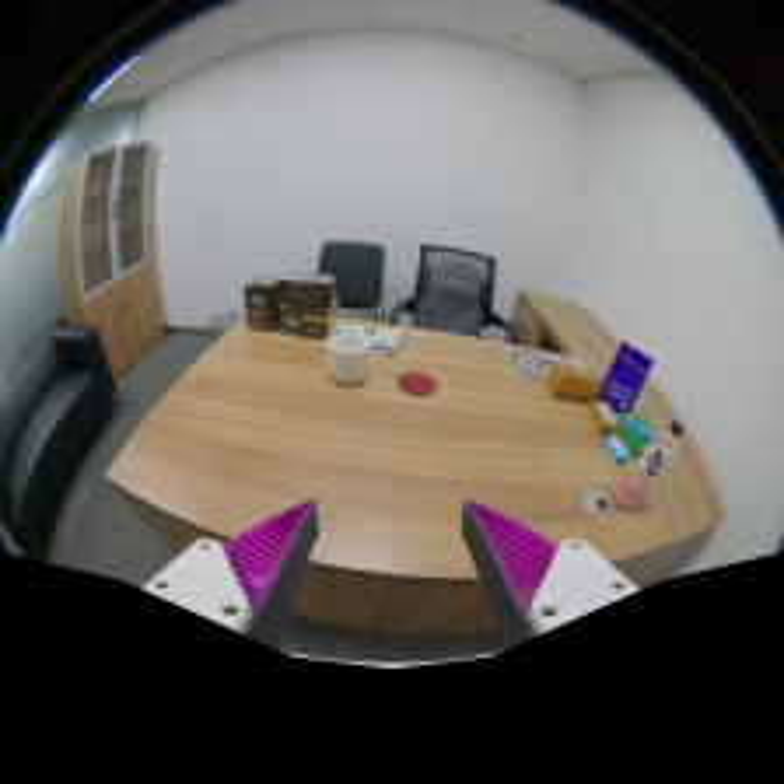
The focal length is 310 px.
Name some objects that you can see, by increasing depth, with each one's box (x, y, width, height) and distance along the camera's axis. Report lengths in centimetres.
- green packet: [616, 413, 38, 42], 60.2 cm
- white cup: [326, 336, 42, 49], 62.1 cm
- purple box: [598, 343, 56, 70], 66.5 cm
- orange box: [546, 364, 60, 38], 70.0 cm
- red round coaster: [399, 371, 39, 25], 71.6 cm
- dark brown box: [280, 273, 56, 35], 74.8 cm
- dark brown box: [245, 276, 35, 56], 76.3 cm
- dark brown box: [280, 301, 60, 39], 80.1 cm
- green packet: [332, 326, 67, 28], 85.6 cm
- black office chair: [388, 245, 130, 98], 143.7 cm
- black office chair: [318, 242, 67, 80], 165.7 cm

